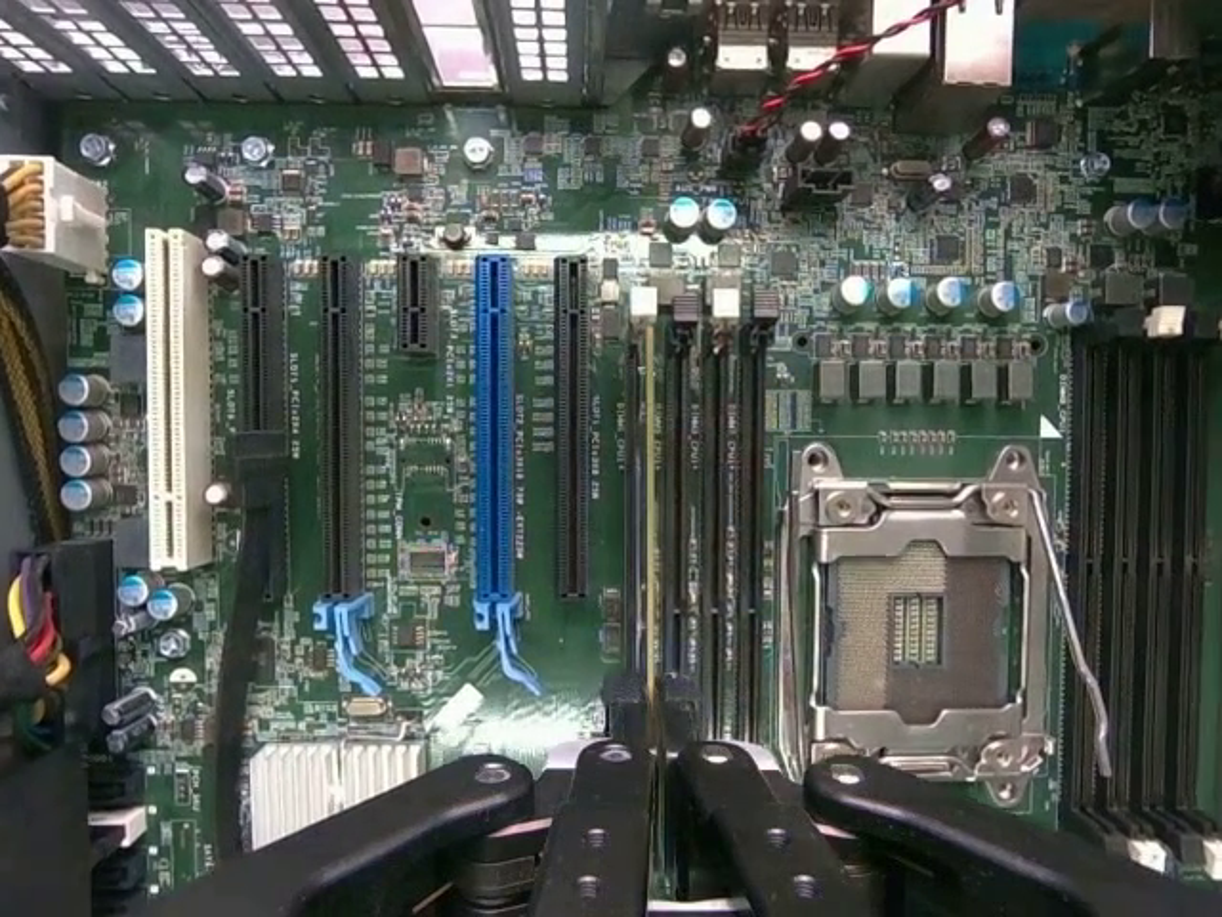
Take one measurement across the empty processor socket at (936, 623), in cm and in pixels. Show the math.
Physical span: about 6.9 cm
Edges: (812, 623), (1049, 623)
Span in pixels = 1049 - 812 = 237 px
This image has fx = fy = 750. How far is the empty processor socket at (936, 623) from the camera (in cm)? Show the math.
Distance from the camera = focal length * physical span / span in pixels = 750 * 6.9 / 237 = 21.8 cm
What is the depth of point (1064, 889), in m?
0.08
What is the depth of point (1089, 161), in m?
0.21
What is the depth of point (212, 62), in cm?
18.0
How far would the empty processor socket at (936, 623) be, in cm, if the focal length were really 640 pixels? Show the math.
Distance from the camera = focal length * physical span / span in pixels = 640 * 6.9 / 237 = 18.6 cm
